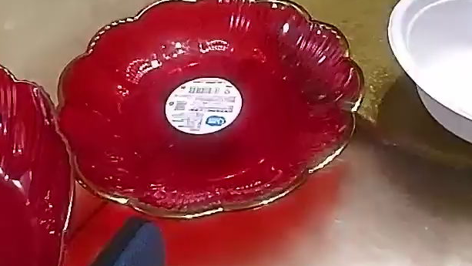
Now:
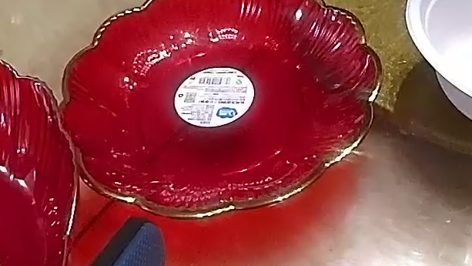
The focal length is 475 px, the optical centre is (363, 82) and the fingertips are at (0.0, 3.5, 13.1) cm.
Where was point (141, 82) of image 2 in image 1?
[133, 89]
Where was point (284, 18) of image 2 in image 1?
[272, 31]
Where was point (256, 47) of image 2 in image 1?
[245, 58]
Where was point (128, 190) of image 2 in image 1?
[121, 191]
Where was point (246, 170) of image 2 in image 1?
[234, 175]
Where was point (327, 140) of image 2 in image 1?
[312, 148]
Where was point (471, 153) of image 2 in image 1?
[450, 163]
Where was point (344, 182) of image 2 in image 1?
[327, 189]
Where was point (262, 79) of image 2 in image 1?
[249, 89]
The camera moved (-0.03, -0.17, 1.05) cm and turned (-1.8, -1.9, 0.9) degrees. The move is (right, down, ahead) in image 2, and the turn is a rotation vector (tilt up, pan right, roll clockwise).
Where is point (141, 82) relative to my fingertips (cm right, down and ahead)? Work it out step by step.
In image 1: (133, 89)
Lens distortion: too large to triangulate
Depth ≈ 23.2 cm
Right of the camera ≈ -11.8 cm
Down from the camera ≈ 0.0 cm
Offset = (right, down, depth) − fingertips = (-11.8, 0.0, 23.2) − (0.0, 3.5, 13.1) = (-11.8, -3.5, 10.1) cm
Is that point where the fingertips would close? no
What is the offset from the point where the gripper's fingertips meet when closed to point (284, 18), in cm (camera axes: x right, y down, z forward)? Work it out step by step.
In image 1: (272, 31)
Lens distortion: small
With the camera's turn undone = (272, 31) rotated by (1.8, 1.9, -0.9) degrees = (287, 18)
Parallax in x = 287 − 284 = 3 px, too small to triangulate
Depth ≈ 26.4 cm
Right of the camera = (x − centre x) × depth ÷ focal length = (284 − 363) × 26.4 ÷ 475 = -4.4 cm
Down from the camera = (y − centre y) × depth ÷ focal length = (18 − 82) × 26.4 ÷ 475 = -3.6 cm
Offset = (right, down, depth) − fingertips = (-4.4, -3.6, 26.4) − (0.0, 3.5, 13.1) = (-4.4, -7.1, 13.3) cm
Is that point where the fingertips would close? no
